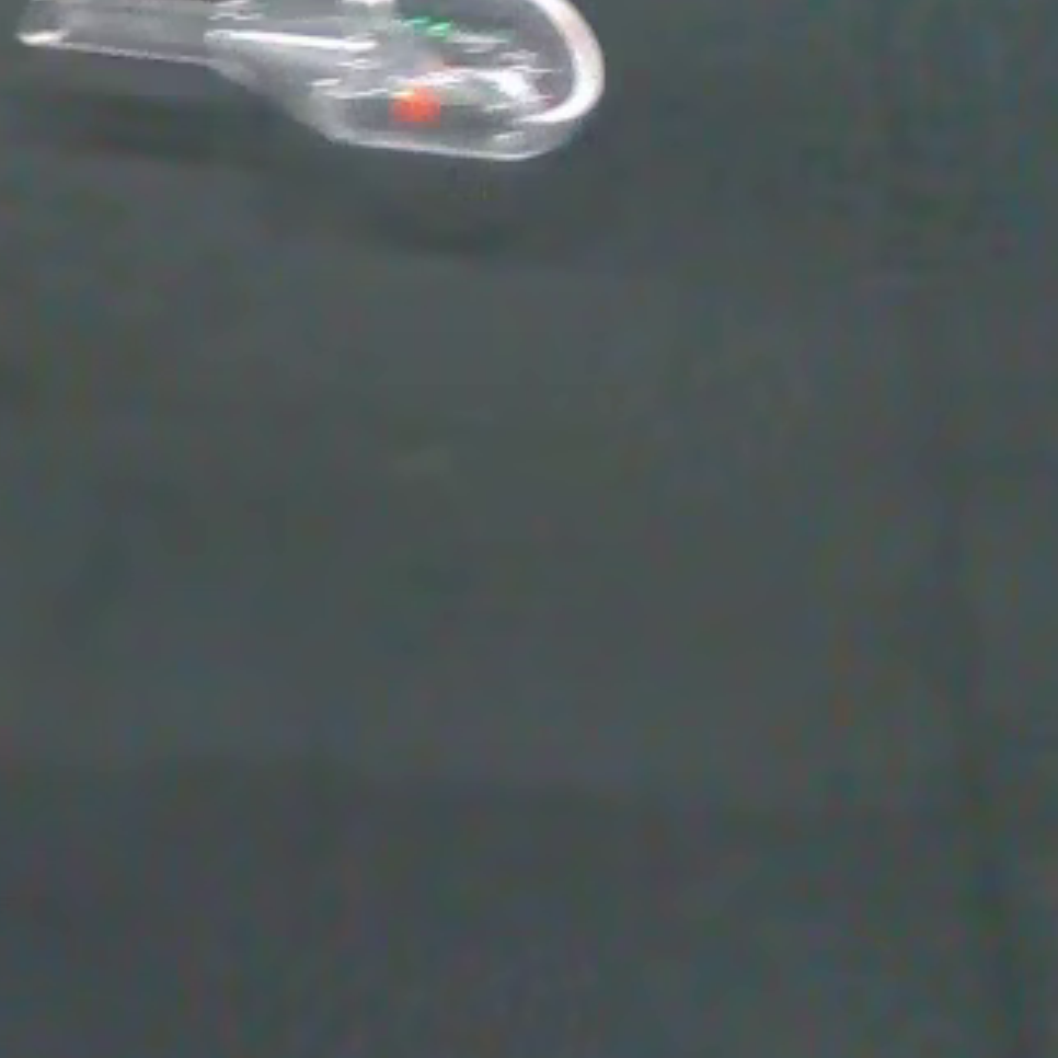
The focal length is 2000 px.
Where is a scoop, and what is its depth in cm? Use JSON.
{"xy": [372, 50], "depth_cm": 38.1}
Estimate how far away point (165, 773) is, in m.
0.332
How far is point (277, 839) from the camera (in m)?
0.331
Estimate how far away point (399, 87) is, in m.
0.384
